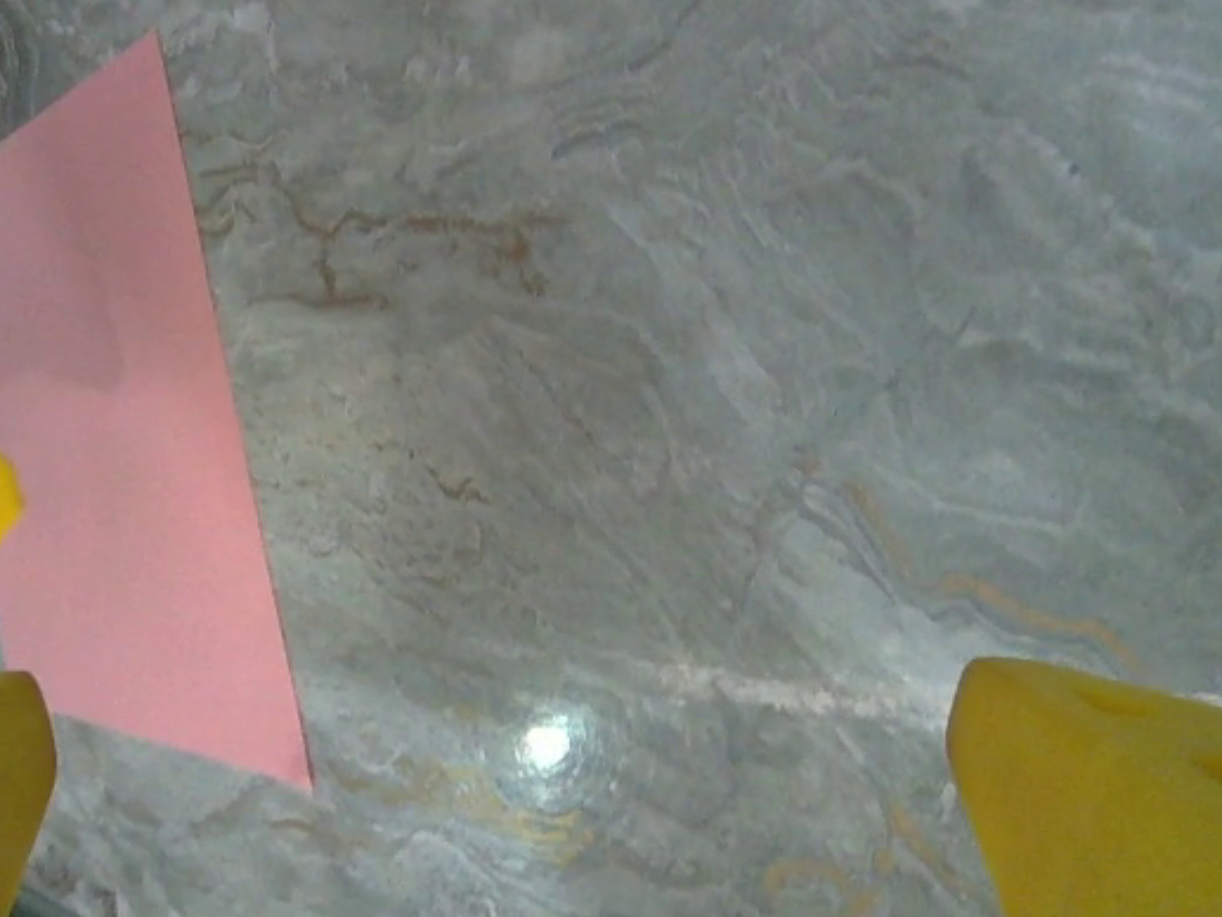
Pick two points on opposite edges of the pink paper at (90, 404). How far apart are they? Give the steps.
Physical size ≈ 18.9 cm
Opposite edges: (32, 124), (162, 743)
Apparent size = sqrt((162 - 32)^2 + (743 - 124)^2) = 633 px
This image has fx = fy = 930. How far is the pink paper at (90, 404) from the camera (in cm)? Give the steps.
Distance from the camera = focal length * physical size / apparent size = 930 * 18.9 / 633 = 27.8 cm
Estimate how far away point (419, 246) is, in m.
0.18
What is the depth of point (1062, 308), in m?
0.11
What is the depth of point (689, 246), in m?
0.14
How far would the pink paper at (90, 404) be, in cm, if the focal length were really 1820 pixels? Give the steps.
Distance from the camera = focal length * physical size / apparent size = 1820 * 18.9 / 633 = 54.3 cm
